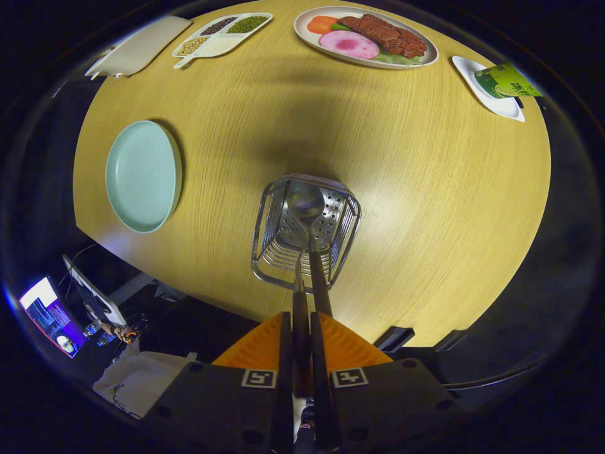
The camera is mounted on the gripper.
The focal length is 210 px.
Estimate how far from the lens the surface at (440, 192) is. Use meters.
0.221 m
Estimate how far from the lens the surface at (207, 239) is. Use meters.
0.294 m
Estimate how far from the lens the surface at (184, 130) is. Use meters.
0.237 m
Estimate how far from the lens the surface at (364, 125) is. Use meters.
0.211 m
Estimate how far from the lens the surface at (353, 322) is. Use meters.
0.310 m
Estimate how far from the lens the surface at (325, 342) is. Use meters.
0.095 m
